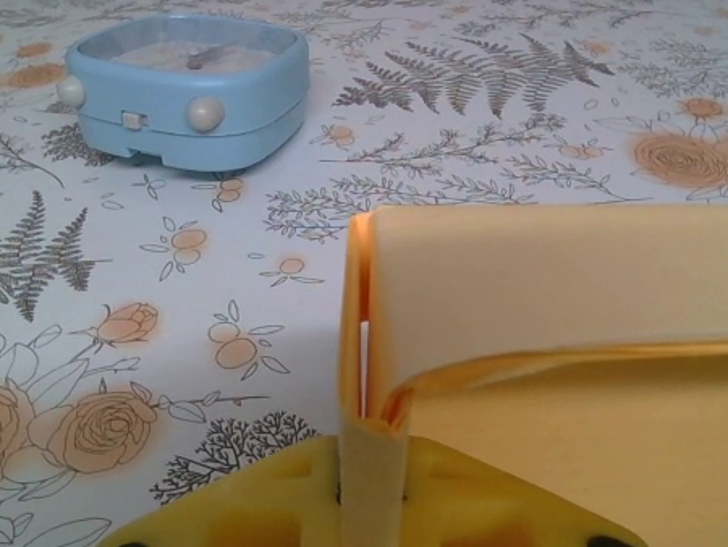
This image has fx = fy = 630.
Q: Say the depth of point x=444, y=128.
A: 29.8 centimeters
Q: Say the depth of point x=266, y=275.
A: 22.2 centimeters
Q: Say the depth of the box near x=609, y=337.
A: 6.3 centimeters
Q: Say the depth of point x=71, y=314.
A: 20.8 centimeters
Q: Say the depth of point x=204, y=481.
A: 16.5 centimeters
